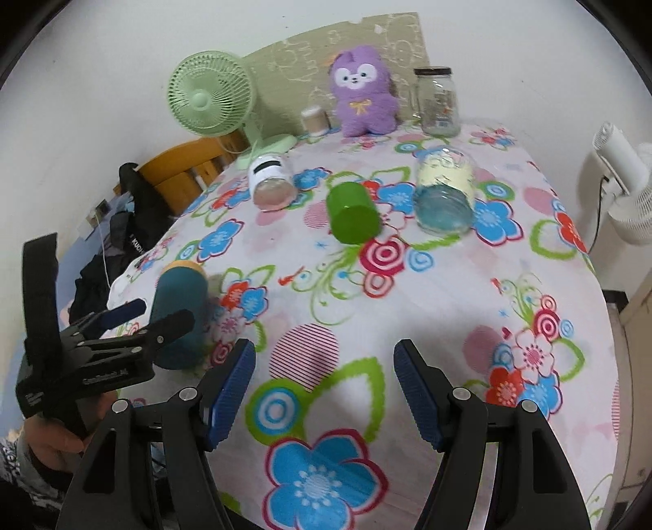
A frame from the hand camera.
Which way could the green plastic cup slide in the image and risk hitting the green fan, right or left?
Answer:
left
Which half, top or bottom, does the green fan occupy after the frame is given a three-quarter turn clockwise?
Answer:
bottom
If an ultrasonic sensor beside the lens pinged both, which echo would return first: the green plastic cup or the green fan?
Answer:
the green plastic cup
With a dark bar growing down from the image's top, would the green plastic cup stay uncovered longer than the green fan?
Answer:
yes
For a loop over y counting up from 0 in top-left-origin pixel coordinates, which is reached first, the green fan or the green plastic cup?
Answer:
the green fan
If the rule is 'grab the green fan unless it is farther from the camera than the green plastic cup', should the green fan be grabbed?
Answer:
no
